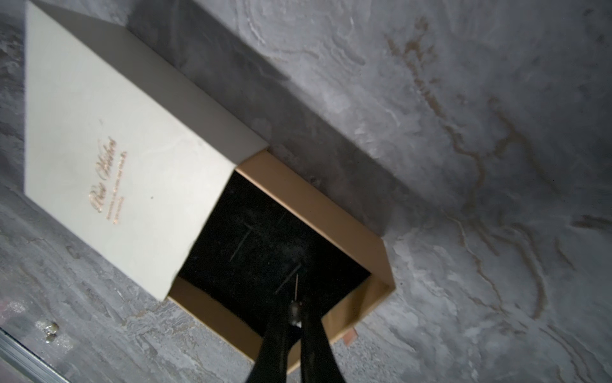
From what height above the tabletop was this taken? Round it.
10 cm
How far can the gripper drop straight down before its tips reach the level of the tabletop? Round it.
3 cm
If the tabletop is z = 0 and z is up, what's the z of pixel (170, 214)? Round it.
4 cm
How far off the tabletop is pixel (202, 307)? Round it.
3 cm
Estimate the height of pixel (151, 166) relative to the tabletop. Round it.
4 cm
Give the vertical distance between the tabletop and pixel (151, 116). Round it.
4 cm
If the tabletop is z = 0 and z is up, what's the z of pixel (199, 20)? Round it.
0 cm
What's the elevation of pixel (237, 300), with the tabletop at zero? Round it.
2 cm
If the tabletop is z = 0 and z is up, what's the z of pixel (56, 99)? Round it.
4 cm
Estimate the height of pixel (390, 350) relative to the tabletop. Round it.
0 cm
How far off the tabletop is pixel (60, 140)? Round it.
4 cm
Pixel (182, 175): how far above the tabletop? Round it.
4 cm
